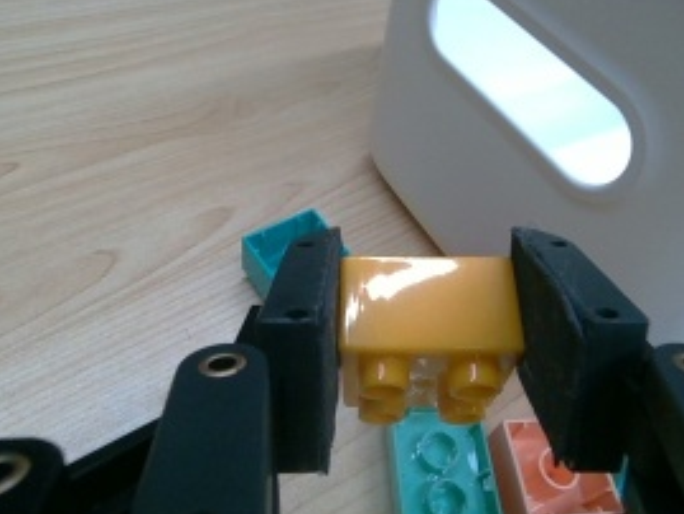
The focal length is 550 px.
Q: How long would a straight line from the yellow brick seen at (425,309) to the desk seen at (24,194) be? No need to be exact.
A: 203 mm.
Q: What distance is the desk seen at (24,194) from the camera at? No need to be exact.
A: 231 mm.
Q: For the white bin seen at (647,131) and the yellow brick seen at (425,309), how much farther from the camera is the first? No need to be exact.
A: 36 mm.
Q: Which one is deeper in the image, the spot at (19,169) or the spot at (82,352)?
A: The spot at (19,169).
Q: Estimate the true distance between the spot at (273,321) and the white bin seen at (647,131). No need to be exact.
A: 105 mm.
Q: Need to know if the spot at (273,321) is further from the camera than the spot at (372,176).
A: No.
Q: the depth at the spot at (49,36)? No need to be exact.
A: 294 mm.
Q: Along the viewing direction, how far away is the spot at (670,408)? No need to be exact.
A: 61 mm.
